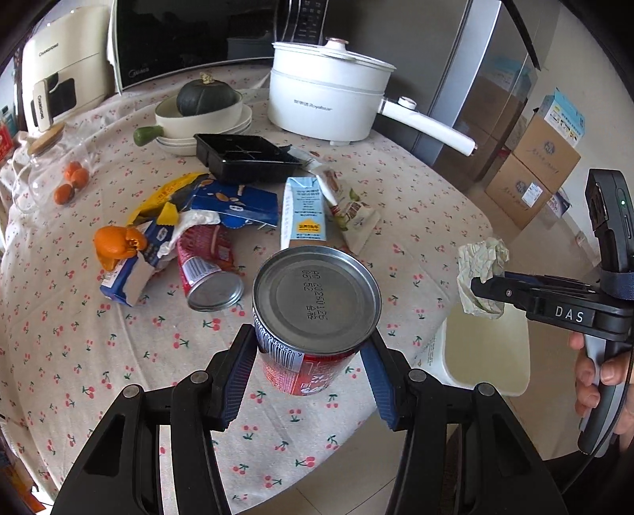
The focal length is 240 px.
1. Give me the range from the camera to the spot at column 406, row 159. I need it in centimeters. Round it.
Estimated at 43cm.
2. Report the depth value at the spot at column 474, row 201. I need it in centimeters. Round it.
Depth: 104cm.
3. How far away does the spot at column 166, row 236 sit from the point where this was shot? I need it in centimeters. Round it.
About 20cm from the camera.
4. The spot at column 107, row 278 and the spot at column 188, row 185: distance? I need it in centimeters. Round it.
Best guess: 14cm.
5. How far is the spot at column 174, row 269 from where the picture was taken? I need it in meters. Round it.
The spot at column 174, row 269 sits about 0.22m away.
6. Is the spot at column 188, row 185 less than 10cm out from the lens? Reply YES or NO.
NO
